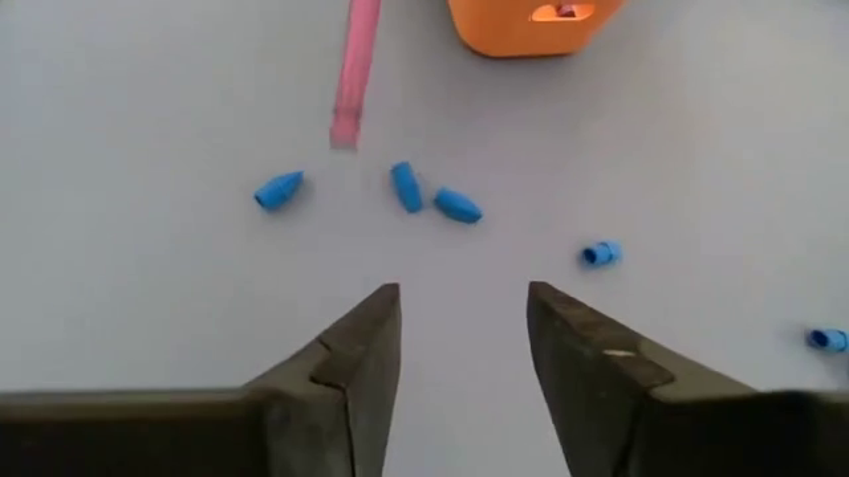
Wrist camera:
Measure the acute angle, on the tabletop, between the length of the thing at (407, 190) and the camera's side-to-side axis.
66°
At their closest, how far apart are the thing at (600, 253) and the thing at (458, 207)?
5.6 centimetres
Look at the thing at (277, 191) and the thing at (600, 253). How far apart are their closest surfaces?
14.4 centimetres
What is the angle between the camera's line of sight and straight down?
22°
